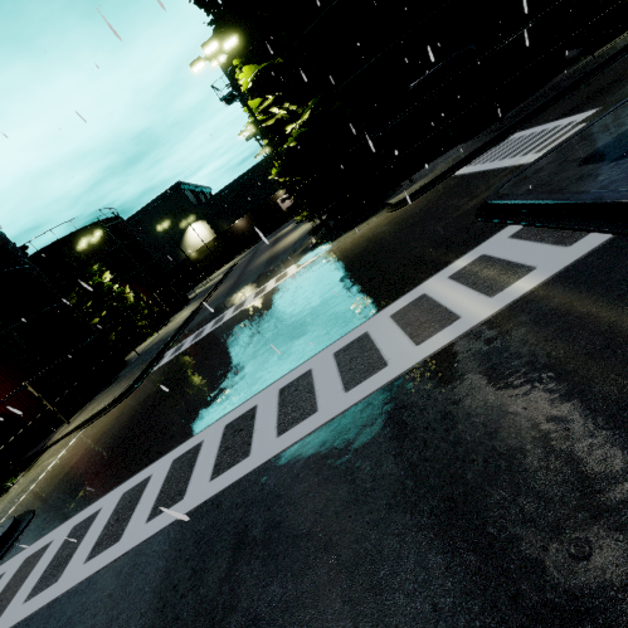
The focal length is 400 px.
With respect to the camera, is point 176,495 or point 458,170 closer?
point 176,495

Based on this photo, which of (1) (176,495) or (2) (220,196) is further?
(2) (220,196)

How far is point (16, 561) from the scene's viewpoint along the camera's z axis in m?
9.33

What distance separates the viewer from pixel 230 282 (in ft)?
128

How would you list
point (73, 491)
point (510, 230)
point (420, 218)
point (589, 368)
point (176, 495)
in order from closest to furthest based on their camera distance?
point (589, 368), point (176, 495), point (510, 230), point (73, 491), point (420, 218)

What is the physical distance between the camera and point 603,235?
5.84 metres

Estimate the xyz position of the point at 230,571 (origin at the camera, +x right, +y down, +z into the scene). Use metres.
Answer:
(-0.96, 3.02, 4.59)

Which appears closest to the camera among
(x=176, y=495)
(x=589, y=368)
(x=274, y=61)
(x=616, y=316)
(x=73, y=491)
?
(x=589, y=368)

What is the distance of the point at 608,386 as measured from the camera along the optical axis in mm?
3568

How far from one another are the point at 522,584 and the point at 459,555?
1.75 ft

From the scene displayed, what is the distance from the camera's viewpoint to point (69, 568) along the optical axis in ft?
24.0

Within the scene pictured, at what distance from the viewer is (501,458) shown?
3622 millimetres

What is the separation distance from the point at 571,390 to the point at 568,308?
60.1 inches

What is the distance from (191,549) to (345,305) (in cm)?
679

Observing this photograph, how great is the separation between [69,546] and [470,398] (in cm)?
853

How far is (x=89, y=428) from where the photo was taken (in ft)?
60.1

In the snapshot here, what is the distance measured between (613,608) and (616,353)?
246 cm

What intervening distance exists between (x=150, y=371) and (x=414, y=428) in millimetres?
19550

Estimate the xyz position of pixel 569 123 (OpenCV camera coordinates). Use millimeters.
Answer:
(8035, -5932, 12588)

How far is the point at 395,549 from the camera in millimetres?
3494

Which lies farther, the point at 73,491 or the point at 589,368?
the point at 73,491

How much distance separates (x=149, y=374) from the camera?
69.9 ft

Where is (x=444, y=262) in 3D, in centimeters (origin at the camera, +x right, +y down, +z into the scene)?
(294, -114, 893)
